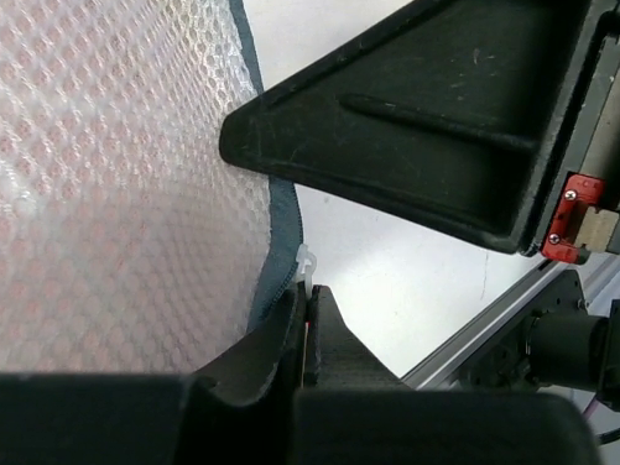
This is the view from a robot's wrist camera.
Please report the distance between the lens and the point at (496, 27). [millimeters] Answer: Approximately 110 mm
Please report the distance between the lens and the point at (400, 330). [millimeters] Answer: Approximately 341 mm
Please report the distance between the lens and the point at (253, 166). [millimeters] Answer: Approximately 131 mm
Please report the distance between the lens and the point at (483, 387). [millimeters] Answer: Approximately 375 mm
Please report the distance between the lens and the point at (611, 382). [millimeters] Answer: Approximately 330 mm
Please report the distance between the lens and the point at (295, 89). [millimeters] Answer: Approximately 123 mm
